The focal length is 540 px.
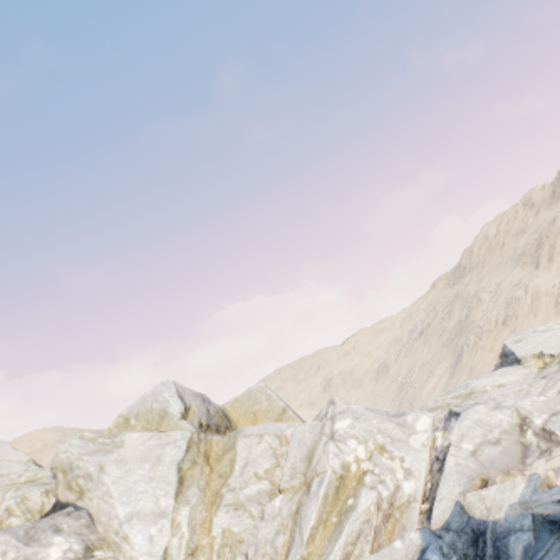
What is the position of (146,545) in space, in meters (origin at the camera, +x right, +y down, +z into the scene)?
(-5.25, 10.73, 20.87)

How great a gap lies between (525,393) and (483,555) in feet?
35.3

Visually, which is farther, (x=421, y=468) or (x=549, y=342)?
(x=549, y=342)

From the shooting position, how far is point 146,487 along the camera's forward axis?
23.2 metres

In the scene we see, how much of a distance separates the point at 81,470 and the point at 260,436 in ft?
27.3

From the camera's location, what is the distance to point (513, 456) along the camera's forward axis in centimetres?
1755

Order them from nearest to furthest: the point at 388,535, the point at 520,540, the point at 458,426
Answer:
the point at 520,540, the point at 388,535, the point at 458,426

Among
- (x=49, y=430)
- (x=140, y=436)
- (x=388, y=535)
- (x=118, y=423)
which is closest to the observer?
(x=388, y=535)

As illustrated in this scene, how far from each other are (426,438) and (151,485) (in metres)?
12.3

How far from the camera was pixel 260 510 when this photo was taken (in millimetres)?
22349

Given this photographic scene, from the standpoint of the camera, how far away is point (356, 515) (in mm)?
17440

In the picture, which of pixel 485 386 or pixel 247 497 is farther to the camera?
pixel 485 386

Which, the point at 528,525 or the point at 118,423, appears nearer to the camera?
the point at 528,525

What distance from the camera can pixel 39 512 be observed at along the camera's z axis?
24905mm

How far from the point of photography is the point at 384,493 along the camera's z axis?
18049mm

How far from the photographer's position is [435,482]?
1824cm

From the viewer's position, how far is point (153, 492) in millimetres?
22990

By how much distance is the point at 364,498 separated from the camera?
17.8m

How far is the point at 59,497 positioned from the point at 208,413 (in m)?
8.06

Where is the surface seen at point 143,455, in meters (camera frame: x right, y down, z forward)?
(-6.19, 8.26, 24.71)

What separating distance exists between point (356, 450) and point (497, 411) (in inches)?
221

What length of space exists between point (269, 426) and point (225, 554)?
659cm

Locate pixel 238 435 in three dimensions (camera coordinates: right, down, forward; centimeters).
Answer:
(-189, 769, 2562)
